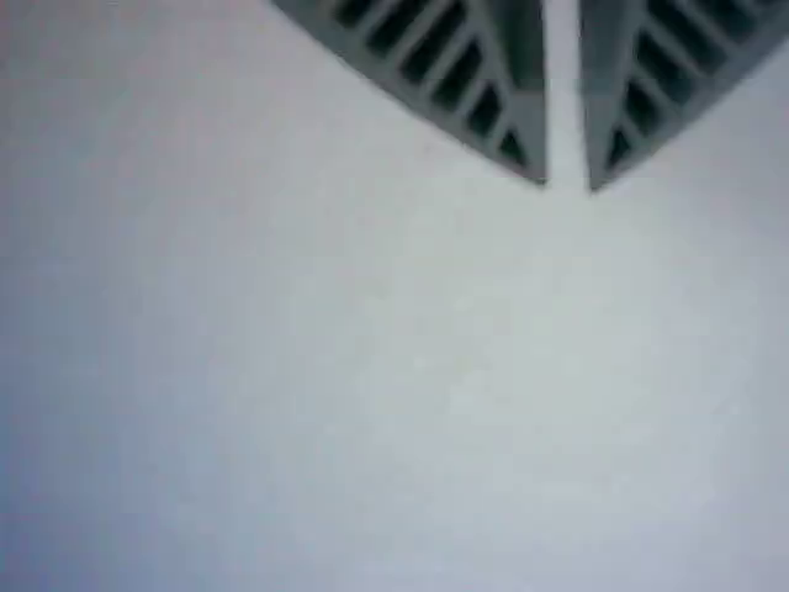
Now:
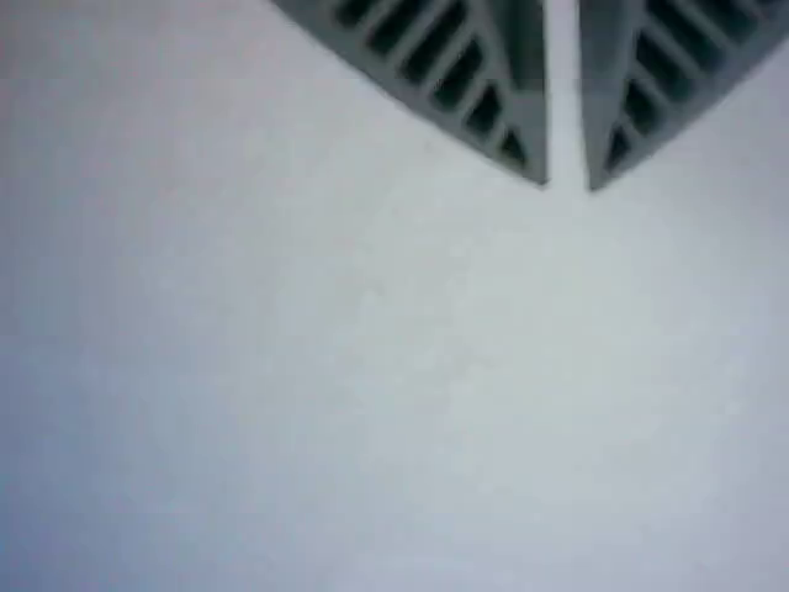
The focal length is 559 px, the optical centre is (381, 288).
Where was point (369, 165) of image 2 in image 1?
[369, 167]
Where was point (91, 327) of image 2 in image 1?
[91, 331]
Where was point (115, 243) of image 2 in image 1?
[114, 246]
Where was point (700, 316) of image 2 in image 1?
[701, 317]
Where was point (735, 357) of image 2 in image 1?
[735, 358]
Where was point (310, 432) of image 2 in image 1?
[312, 436]
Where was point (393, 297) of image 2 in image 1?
[395, 300]
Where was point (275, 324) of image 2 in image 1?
[277, 328]
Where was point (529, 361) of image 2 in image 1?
[531, 364]
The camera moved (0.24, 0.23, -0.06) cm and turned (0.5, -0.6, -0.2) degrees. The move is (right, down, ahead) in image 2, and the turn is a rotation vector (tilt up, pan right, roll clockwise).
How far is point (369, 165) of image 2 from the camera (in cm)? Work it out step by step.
In image 1: (369, 167)
Lens distortion: small
Without the rotation = (369, 167) rotated by (-0.5, 0.6, 0.2) degrees = (375, 172)
Disparity in y = 172 - 165 = 7 px, too small to triangulate
Depth ≈ 19.8 cm
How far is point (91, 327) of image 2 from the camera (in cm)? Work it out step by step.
In image 1: (91, 331)
Lens distortion: small
Without the rotation = (91, 331) rotated by (-0.5, 0.6, 0.2) degrees = (98, 335)
Disparity in y = 335 - 327 = 8 px, too small to triangulate
Depth ≈ 16.9 cm
